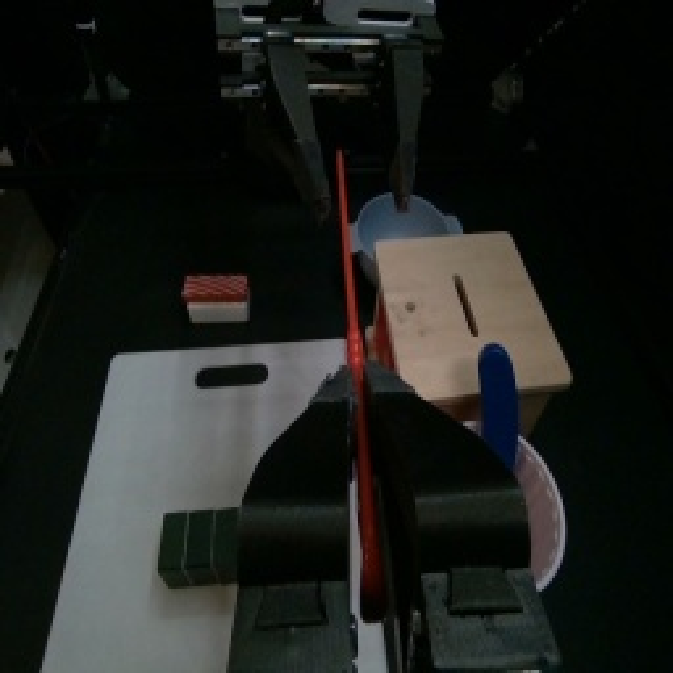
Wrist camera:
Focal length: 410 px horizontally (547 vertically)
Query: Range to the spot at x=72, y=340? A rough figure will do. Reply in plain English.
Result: Estimated at 47 cm.
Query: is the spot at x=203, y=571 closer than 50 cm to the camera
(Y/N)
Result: Y
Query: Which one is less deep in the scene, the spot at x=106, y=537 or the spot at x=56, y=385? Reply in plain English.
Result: the spot at x=106, y=537
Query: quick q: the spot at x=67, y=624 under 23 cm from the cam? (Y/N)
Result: N
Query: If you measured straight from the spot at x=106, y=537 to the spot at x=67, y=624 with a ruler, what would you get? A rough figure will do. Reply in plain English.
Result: 5 cm
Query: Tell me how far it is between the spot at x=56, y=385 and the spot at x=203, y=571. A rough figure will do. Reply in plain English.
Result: Roughly 25 cm in a straight line.
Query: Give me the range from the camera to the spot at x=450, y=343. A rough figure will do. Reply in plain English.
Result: Close to 36 cm.
